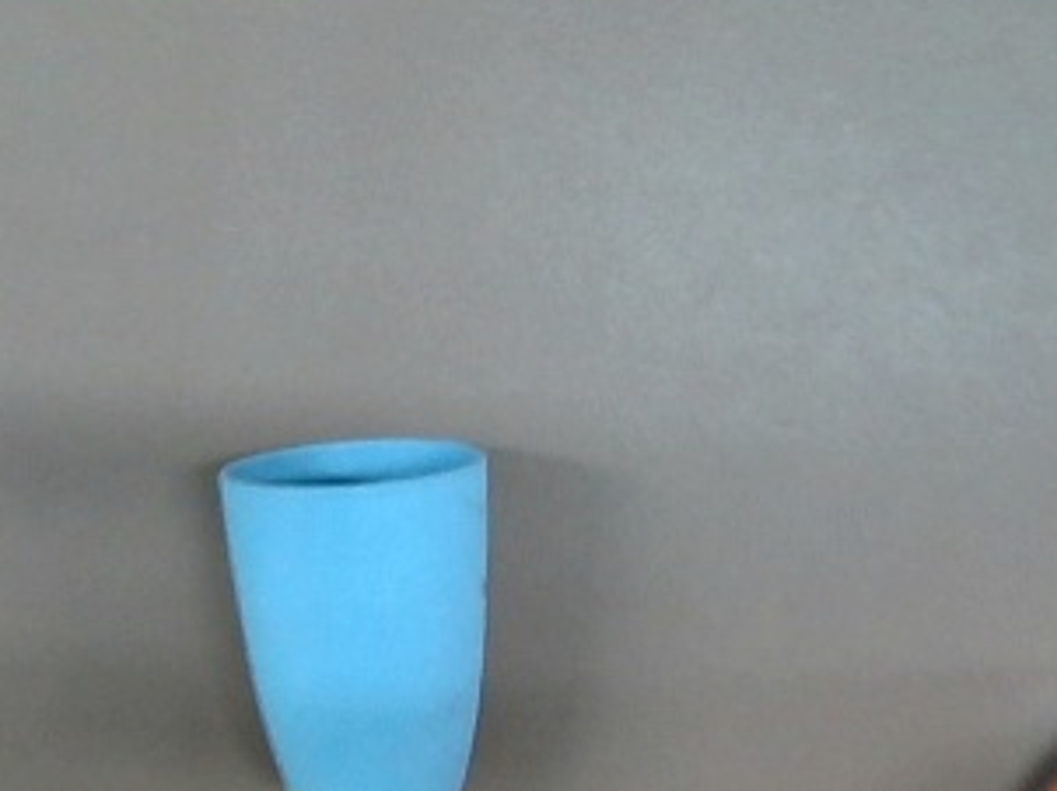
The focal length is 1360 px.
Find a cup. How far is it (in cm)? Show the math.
Position in the image: (358, 537)
Edges: (246, 635), (484, 635)
Span in pixels = 484 - 246 = 238 px
Actual span ≈ 6.9 cm
Distance from the camera = focal length · actual span / span in pixels = 1360 · 6.9 / 238 = 39.4 cm
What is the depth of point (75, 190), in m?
0.41
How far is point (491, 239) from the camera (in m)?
0.41
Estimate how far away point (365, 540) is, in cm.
36.8
